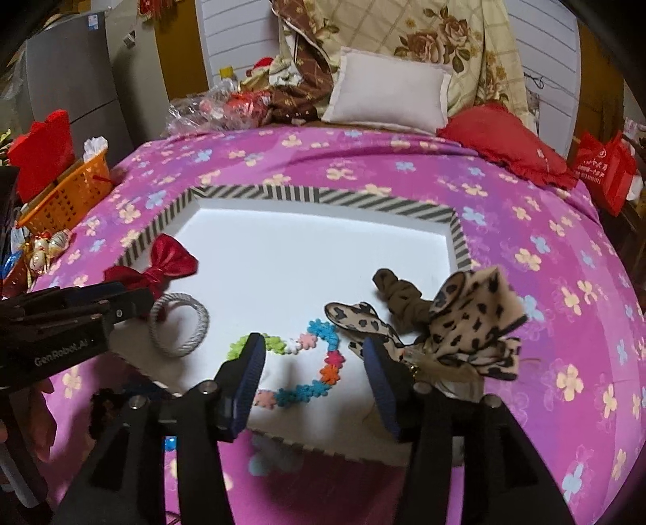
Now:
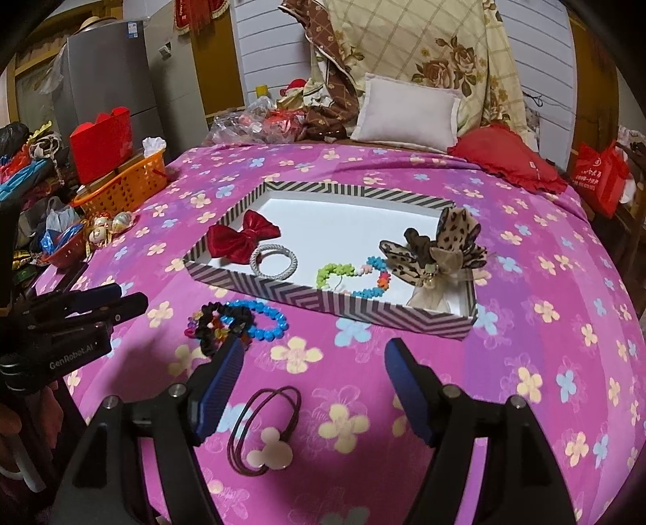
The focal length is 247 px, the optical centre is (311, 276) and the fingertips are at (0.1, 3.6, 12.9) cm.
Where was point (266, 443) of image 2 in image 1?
out of view
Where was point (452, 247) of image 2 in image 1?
[459, 338]
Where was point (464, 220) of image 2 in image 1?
[490, 291]
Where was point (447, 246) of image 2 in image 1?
[449, 335]
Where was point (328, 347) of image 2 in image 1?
[239, 475]
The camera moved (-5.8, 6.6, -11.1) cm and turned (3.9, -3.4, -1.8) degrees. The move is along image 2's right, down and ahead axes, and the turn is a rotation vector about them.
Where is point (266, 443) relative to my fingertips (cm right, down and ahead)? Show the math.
Match in image 1: out of view, so can't triangulate
Estimated depth ≈ 15.3 cm
Right of the camera ≈ -3.4 cm
Down from the camera ≈ 12.6 cm
From the fingertips = (right, down, depth) − fingertips = (-3.4, 12.6, 15.3) − (0.1, 3.6, 12.9) = (-3.5, 9.0, 2.4) cm
Would the fingertips close on that exact spot? no
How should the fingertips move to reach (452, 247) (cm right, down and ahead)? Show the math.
Match in image 1: (459, 338)
Lens distortion: too large to triangulate
Estimated depth ≈ 21.2 cm
Right of the camera ≈ 13.7 cm
Down from the camera ≈ -2.8 cm
From the fingertips = (right, down, depth) − fingertips = (13.7, -2.8, 21.2) − (0.1, 3.6, 12.9) = (13.6, -6.4, 8.3) cm
Would the fingertips close on that exact spot? no
